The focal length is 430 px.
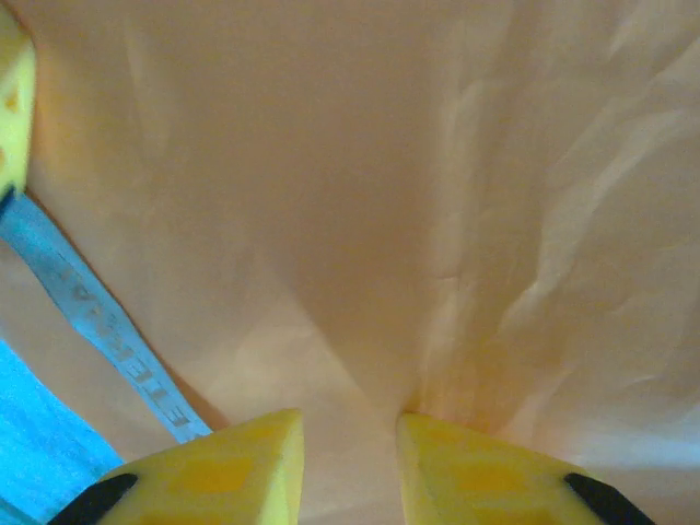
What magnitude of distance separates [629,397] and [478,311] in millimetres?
26

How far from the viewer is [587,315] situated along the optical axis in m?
0.063

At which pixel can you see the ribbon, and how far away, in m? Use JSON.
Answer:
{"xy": [98, 317], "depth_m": 0.126}

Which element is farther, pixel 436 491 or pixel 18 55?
pixel 18 55

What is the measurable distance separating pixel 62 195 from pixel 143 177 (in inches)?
1.29

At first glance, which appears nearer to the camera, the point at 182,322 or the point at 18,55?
the point at 18,55

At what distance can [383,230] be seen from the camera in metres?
0.071

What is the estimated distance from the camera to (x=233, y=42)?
68 millimetres

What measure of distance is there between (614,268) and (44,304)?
159 millimetres

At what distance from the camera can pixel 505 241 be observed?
0.063 metres

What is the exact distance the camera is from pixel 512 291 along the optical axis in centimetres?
6.6

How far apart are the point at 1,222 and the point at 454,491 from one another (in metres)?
0.130

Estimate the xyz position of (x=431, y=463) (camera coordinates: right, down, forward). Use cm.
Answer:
(1.3, 3.1, 6.8)

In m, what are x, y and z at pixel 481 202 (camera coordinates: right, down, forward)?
(0.019, -0.009, 0.062)

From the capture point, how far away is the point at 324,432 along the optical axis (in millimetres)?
105

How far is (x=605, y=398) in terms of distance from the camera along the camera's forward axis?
6.8cm

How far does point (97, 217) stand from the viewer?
0.106 m

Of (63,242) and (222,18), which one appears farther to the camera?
(63,242)
